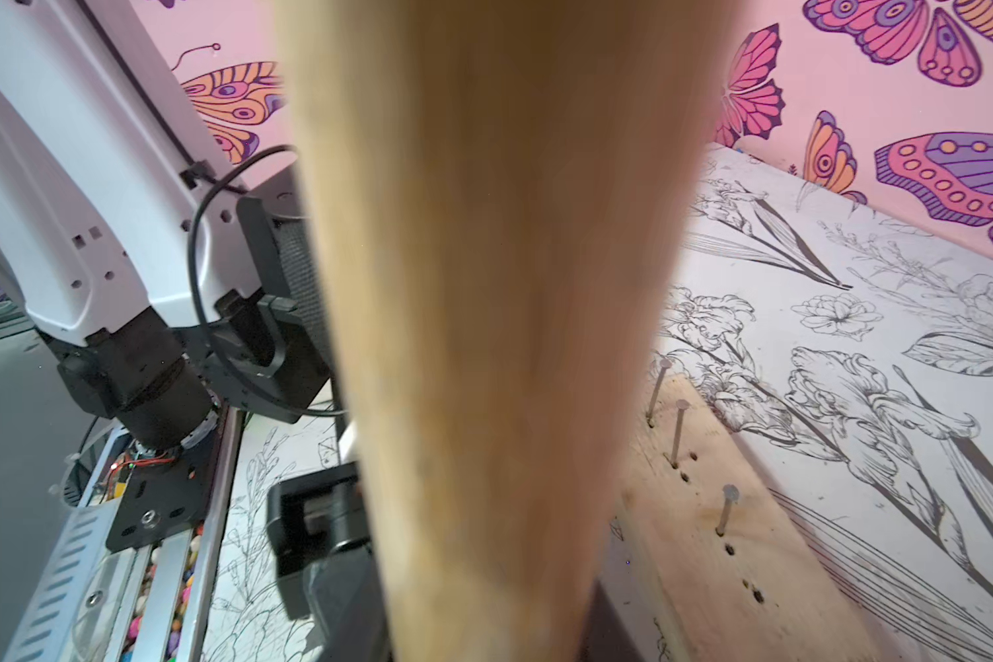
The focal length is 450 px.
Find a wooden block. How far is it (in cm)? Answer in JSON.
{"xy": [759, 615], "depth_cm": 21.5}
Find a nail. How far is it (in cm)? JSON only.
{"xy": [728, 491], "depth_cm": 26.1}
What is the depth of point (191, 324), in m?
0.23
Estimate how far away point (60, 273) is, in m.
0.28
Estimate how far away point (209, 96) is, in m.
0.57
